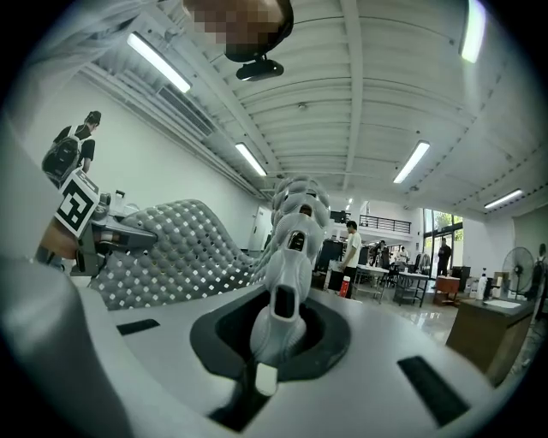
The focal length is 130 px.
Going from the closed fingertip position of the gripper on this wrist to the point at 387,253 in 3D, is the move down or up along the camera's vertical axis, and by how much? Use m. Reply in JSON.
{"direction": "down", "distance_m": 1.009}

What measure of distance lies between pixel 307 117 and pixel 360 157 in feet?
4.35

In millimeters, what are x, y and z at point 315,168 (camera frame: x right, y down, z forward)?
(978, -1230, 2956)

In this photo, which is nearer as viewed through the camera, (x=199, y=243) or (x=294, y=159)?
(x=199, y=243)

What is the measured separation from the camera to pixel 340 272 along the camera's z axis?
8.085 ft

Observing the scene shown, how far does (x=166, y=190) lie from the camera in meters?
2.18

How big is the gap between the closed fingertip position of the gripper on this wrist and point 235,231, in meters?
4.40

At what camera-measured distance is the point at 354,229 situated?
224.9 centimetres

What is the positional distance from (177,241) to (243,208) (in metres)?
4.39

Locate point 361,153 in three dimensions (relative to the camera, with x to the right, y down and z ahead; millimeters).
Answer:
(1626, -1242, 2017)

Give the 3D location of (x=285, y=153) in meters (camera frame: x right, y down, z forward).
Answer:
(0.224, -1.441, 2.642)

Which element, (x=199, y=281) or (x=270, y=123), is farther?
(x=270, y=123)

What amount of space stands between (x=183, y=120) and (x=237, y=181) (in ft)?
7.39

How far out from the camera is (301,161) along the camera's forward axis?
278.9 centimetres

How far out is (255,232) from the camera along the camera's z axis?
517.9 centimetres

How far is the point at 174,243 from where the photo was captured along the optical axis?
8.92 inches

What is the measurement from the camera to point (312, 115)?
157.2cm

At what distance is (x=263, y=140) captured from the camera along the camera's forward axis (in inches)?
90.76

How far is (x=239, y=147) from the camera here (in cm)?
216.8

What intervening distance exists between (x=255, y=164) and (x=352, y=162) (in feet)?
6.50

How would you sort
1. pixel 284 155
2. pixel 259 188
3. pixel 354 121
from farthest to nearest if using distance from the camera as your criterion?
1. pixel 259 188
2. pixel 284 155
3. pixel 354 121

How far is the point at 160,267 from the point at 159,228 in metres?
0.08

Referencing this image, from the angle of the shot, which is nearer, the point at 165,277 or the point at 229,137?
the point at 165,277

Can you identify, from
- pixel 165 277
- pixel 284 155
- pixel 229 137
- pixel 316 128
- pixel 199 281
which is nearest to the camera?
pixel 165 277

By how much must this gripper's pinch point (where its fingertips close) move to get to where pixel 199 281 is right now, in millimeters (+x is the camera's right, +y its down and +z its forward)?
(-164, 88, 144)

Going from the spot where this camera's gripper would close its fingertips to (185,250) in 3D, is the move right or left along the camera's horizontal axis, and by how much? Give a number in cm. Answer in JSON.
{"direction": "left", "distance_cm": 18.8}

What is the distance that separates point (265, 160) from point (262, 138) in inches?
29.54
